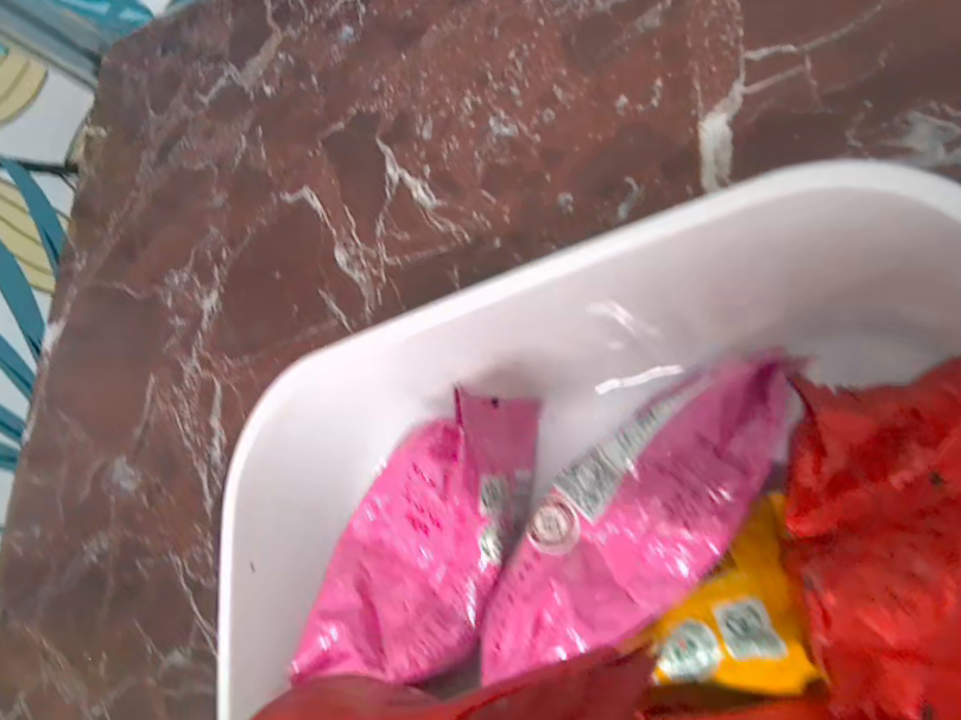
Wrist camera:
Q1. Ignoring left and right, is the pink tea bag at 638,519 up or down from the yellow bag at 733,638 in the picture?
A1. Up

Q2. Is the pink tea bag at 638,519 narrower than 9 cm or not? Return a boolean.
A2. True

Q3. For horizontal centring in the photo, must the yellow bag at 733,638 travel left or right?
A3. Left

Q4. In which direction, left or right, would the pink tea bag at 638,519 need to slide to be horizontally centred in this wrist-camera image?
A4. Left

